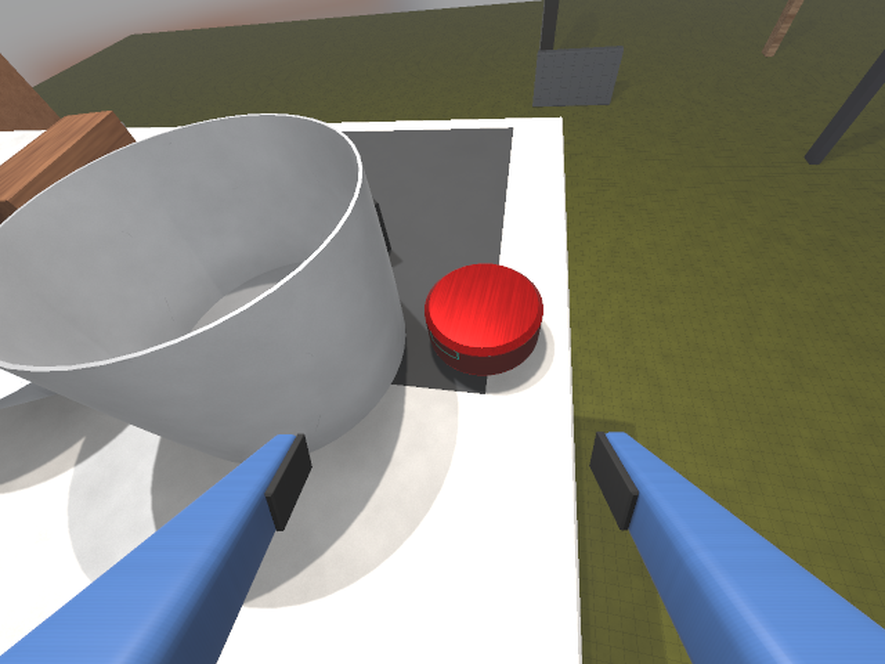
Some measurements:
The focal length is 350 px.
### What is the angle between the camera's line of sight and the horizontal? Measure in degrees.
54°.

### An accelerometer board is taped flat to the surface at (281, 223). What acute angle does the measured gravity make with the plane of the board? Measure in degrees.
2°.

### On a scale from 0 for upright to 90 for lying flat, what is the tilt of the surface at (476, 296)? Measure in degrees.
90°.

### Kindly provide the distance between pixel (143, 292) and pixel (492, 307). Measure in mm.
256 mm.

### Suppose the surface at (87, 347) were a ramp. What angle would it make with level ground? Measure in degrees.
89°.

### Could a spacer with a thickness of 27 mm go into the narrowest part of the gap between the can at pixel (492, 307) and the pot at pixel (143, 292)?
Nope.

